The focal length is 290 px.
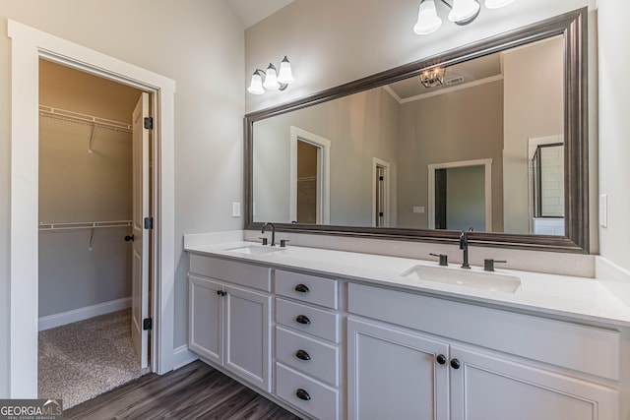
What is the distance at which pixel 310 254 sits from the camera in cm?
187

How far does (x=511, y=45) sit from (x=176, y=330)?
268cm

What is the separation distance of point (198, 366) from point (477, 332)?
1952 mm

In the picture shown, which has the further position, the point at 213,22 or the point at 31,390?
the point at 213,22

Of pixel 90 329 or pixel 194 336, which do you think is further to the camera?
pixel 90 329

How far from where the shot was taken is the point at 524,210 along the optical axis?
1394 mm

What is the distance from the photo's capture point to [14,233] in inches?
55.4

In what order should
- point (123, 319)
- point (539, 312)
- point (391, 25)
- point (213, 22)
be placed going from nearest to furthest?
point (539, 312) → point (391, 25) → point (213, 22) → point (123, 319)

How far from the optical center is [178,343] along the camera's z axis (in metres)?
2.10

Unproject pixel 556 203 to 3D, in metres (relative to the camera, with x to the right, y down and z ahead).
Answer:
(1.11, -0.03, 1.32)

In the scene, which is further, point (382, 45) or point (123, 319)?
point (123, 319)

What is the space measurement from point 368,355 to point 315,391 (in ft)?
1.29

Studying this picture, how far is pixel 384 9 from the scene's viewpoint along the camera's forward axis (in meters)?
1.80

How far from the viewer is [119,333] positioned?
2566 mm

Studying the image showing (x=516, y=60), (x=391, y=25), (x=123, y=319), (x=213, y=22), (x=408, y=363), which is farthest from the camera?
(x=123, y=319)

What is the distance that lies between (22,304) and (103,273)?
1797mm

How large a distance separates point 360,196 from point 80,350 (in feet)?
8.15

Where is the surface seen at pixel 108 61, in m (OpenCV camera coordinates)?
(-1.25, -0.90, 1.73)

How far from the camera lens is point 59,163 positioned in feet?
8.96

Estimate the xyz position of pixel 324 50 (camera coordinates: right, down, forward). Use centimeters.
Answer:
(7, -117, 210)

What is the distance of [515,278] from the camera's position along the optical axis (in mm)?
1240

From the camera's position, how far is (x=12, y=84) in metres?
1.40

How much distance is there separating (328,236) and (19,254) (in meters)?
1.70
